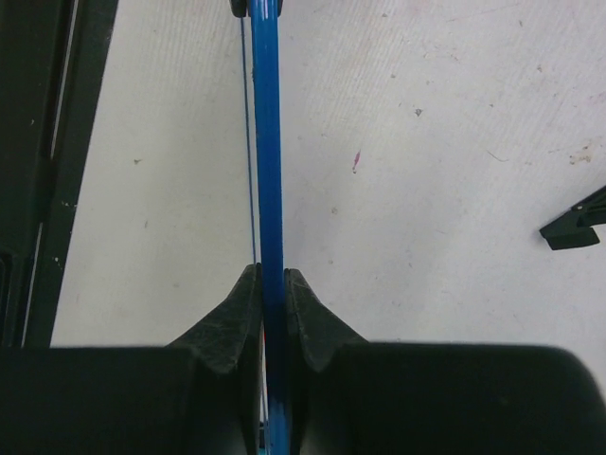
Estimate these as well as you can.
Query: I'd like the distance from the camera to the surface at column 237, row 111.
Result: The surface at column 237, row 111 sits about 11.7 inches away.
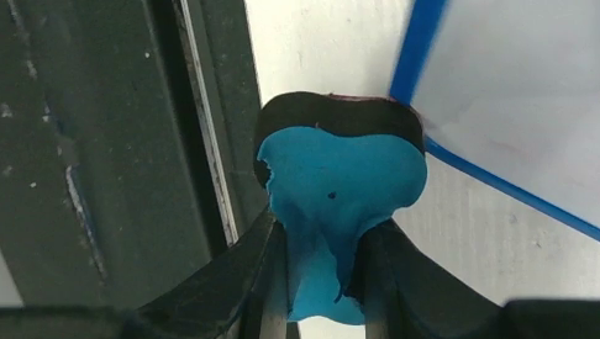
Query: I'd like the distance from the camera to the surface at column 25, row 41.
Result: The surface at column 25, row 41 sits about 8.4 inches away.
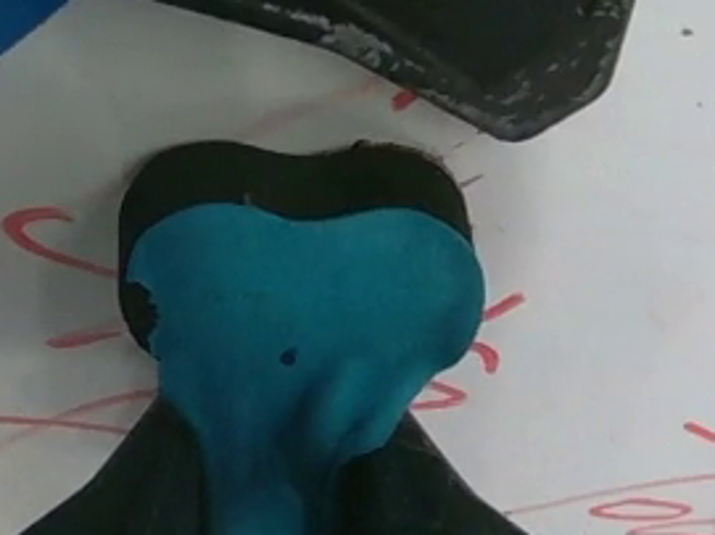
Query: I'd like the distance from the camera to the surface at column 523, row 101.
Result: The surface at column 523, row 101 sits about 4.3 inches away.
